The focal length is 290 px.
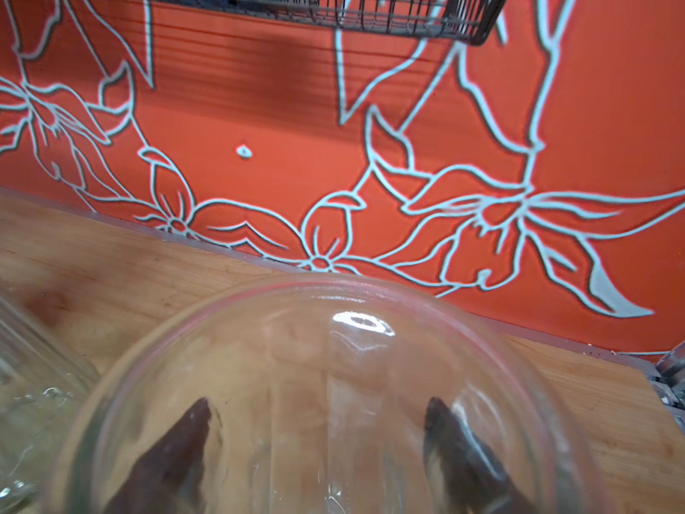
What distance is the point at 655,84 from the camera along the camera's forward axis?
25.4cm

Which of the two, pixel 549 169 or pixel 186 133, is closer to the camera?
pixel 549 169

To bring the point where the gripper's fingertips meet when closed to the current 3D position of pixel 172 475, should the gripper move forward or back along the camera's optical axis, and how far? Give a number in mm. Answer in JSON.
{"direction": "back", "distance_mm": 29}

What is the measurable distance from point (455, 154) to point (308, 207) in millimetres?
182

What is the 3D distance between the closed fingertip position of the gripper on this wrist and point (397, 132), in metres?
0.283

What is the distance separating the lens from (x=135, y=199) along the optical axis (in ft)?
1.403

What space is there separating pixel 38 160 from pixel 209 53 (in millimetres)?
379

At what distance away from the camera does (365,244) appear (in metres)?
0.397

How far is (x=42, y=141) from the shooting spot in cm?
40.4

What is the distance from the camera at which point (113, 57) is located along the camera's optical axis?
0.316 meters

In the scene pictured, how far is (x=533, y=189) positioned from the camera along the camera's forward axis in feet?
1.044

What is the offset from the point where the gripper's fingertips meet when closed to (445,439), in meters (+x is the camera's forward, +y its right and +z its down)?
(-0.011, 0.036, -0.001)

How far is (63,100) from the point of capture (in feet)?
1.182

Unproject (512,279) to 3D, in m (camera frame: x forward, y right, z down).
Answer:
(0.382, 0.212, 0.026)

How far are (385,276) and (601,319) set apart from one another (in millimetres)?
268

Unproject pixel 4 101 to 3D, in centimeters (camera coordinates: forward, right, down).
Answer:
(37.9, -50.0, -21.3)

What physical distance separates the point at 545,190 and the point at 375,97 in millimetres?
199

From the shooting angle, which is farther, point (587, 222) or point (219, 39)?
point (587, 222)

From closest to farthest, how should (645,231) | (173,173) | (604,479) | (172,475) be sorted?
(172,475), (604,479), (645,231), (173,173)

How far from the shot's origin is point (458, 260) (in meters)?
0.381

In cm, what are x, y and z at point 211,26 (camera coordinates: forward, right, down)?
(28.4, -13.7, -22.3)

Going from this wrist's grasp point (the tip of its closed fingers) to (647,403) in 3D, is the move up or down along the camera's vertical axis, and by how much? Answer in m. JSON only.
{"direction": "down", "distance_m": 0.096}

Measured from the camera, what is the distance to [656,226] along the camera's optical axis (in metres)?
0.317

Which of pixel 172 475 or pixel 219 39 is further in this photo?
pixel 219 39

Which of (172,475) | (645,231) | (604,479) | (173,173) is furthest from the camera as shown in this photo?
(173,173)

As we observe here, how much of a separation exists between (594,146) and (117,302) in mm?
519

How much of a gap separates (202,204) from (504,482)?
43.8 cm
